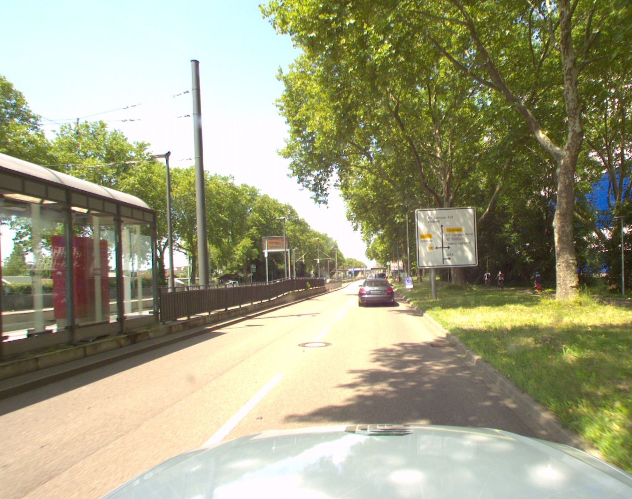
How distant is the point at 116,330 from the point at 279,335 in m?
3.86

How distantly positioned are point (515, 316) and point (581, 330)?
134 inches

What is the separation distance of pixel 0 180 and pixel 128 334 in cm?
383

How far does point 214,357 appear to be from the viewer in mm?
8159

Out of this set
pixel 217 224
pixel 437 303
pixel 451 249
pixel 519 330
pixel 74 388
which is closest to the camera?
pixel 74 388

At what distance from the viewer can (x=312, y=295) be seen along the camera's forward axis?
30.9m

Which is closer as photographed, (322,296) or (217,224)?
(322,296)

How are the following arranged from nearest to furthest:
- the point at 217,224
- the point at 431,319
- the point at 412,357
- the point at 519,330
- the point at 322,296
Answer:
the point at 412,357 → the point at 519,330 → the point at 431,319 → the point at 322,296 → the point at 217,224

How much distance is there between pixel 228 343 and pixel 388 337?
389cm

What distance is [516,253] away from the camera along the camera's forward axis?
39903mm

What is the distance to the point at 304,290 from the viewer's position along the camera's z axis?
2948 centimetres

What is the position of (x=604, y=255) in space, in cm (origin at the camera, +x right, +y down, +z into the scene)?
(1938, 31, 2430)

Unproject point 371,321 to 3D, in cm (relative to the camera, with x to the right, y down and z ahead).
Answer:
(197, 244, 1338)

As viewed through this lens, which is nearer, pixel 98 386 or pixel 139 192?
pixel 98 386

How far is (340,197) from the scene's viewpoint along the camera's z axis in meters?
46.8

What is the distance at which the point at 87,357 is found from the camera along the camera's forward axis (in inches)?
308

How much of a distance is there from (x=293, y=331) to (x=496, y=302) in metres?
9.15

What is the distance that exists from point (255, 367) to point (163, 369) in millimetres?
1540

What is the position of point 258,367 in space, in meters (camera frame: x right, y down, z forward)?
(-0.95, 2.03, 7.04)

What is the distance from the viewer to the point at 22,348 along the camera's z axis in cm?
691

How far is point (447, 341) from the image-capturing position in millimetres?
8877

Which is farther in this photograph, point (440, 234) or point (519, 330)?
point (440, 234)

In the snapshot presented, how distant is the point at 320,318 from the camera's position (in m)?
15.0
